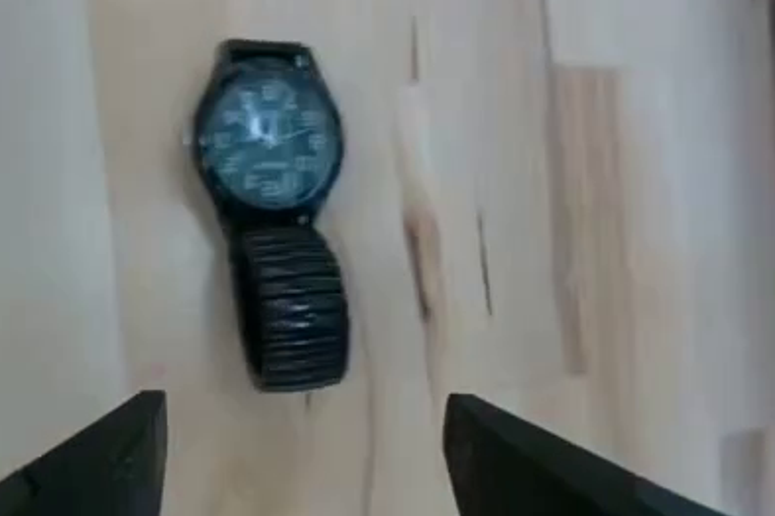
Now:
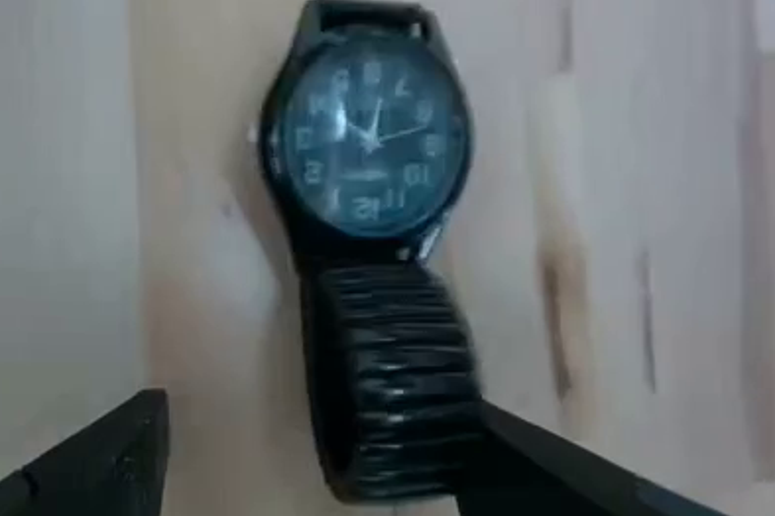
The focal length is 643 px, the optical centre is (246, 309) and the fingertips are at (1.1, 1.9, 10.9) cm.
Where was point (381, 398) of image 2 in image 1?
[287, 311]
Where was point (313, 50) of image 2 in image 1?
[227, 77]
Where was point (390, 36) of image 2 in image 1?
[280, 66]
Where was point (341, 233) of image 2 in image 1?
[253, 207]
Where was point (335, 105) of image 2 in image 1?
[244, 116]
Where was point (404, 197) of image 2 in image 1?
[296, 180]
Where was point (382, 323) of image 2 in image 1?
[286, 264]
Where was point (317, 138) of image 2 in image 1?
[232, 140]
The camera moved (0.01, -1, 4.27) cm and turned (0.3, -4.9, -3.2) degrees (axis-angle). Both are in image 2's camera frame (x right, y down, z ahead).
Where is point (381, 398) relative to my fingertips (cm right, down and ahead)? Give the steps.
Match in image 1: (287, 311)
Lens distortion: small
With the camera's turn undone = (287, 311) rotated by (-0.3, 4.9, 3.2) degrees = (342, 318)
Parallax in y = 318 - 398 = -80 px
Pixels from centre = 318 - 309 = 9 px
Depth = (focal length · move down - pixels from centre · move ahead) / parallax = (643 · (-1) - 9 · 4.27) / (-80) = (-643 - 38.43) / (-80) = -681.43 / (-80) = 8.5 cm
Right of the camera = (x - centre x) · depth / focal length = (381 - 246) · 8.5 / 643 = 1.8 cm
Down from the camera = (y - centre y) · depth / focal length = (398 - 309) · 8.5 / 643 = 1.2 cm
Offset = (right, down, depth) - fingertips = (1.8, 1.2, 8.5) - (1.1, 1.9, 10.9) = (0.7, -0.7, -2.4) cm
Between the fingers? maybe
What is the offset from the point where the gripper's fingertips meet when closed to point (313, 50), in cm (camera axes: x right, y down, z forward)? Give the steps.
Match in image 1: (227, 77)
Lens distortion: small
With the camera's turn undone = (227, 77) rotated by (-0.3, 4.9, 3.2) degrees = (295, 81)
Parallax in y = 81 - 50 = 31 px
Pixels from centre = 81 - 309 = -228 px
Depth = (focal length · move down - pixels from centre · move ahead) / parallax = (643 · (-1) - (-228) · 4.27) / 31 = (-643 - (-973.56)) / 31 = 330.56 / 31 = 10.7 cm
Right of the camera = (x - centre x) · depth / focal length = (313 - 246) · 10.7 / 643 = 1.1 cm
Down from the camera = (y - centre y) · depth / focal length = (50 - 309) · 10.7 / 643 = -4.3 cm
Offset = (right, down, depth) - fingertips = (1.1, -4.3, 10.7) - (1.1, 1.9, 10.9) = (0.0, -6.2, -0.2) cm
Between the fingers? no
